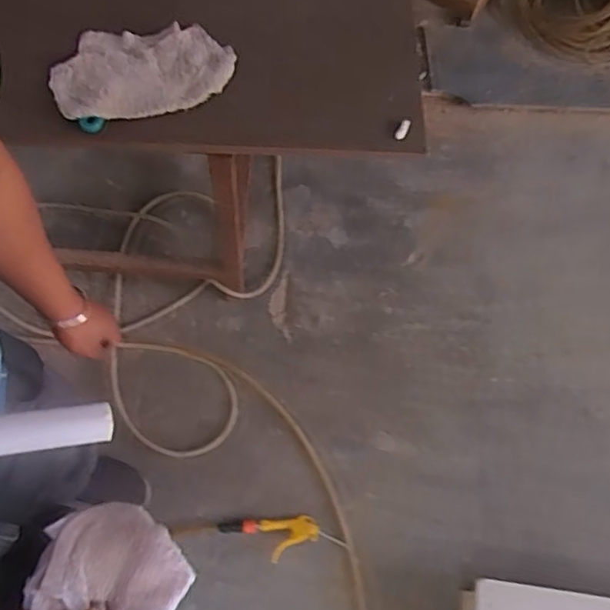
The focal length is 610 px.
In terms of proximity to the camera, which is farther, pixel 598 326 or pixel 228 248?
pixel 598 326

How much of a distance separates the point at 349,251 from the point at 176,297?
452 millimetres

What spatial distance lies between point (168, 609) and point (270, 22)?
3.256ft

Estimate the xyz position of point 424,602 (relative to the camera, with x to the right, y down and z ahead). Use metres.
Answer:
(0.241, 0.602, 1.242)

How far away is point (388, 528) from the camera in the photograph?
1.304 metres

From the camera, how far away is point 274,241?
1.585 meters

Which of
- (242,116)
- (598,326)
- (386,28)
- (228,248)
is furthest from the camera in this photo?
(598,326)

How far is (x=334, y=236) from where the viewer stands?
1588 mm

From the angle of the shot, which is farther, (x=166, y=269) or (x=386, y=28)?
(x=166, y=269)

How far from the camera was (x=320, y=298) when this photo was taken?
5.003 ft

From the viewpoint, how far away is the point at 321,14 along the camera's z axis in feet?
3.778

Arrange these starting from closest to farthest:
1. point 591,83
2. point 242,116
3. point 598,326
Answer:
point 242,116 < point 598,326 < point 591,83

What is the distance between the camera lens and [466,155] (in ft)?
5.536

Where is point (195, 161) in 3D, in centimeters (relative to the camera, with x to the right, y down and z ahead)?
(-27.6, -36.2, 153.3)

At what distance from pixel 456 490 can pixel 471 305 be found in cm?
45.0

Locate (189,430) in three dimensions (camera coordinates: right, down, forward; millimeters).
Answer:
(-257, 279, 1368)

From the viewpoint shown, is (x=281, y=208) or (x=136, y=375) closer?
(x=136, y=375)

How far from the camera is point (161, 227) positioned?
4.906 ft

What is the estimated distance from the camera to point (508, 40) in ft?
5.784

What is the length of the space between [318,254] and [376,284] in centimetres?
17.1

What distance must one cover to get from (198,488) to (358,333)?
51.4cm

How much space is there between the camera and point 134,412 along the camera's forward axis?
4.463 feet

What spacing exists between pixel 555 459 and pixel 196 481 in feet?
2.621
